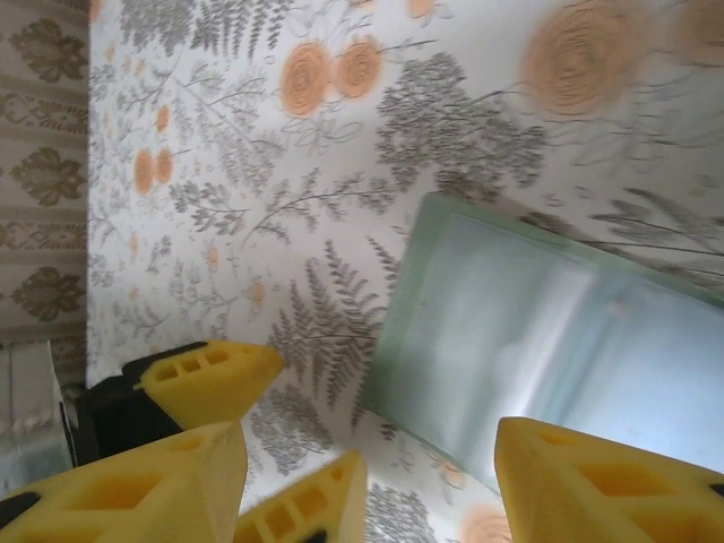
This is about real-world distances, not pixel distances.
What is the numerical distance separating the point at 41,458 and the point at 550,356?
0.16 m

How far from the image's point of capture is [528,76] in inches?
6.46

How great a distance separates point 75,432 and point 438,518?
0.507ft

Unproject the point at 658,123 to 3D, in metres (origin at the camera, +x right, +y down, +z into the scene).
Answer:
(0.093, -0.046, 0.138)

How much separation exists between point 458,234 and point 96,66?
1.522 ft

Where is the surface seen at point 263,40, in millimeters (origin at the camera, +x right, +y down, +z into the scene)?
(-63, -142, 269)

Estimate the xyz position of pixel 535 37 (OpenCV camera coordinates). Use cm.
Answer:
(6.3, -8.6, 16.2)

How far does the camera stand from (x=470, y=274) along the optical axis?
0.600 ft

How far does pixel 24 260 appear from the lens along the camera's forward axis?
515 mm

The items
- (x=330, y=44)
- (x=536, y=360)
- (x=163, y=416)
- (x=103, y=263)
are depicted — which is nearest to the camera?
(x=536, y=360)

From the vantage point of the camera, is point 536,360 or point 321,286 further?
point 321,286

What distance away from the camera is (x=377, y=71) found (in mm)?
211

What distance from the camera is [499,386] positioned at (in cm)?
17.6

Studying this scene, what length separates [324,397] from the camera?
0.24 metres

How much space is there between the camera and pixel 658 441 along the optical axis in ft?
0.46

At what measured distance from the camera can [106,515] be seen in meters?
0.06

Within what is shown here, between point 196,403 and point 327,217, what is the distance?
0.366ft

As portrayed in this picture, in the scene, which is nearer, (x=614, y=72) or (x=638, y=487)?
(x=638, y=487)

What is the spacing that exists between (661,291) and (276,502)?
143mm

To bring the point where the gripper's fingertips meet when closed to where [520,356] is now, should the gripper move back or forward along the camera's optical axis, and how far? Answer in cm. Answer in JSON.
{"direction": "forward", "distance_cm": 7.6}

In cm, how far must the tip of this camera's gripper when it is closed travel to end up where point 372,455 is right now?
14.1

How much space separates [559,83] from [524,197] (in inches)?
1.64

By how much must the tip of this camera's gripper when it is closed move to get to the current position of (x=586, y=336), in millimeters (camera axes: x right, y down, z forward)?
(76, -13, 61)

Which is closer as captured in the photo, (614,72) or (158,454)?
(158,454)

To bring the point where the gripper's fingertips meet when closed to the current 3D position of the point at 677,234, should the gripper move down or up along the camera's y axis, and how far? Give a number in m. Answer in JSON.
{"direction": "up", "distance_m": 0.047}

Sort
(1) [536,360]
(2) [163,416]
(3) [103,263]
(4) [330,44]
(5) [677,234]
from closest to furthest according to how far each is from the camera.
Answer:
(5) [677,234] < (1) [536,360] < (2) [163,416] < (4) [330,44] < (3) [103,263]

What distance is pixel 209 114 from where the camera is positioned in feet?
1.02
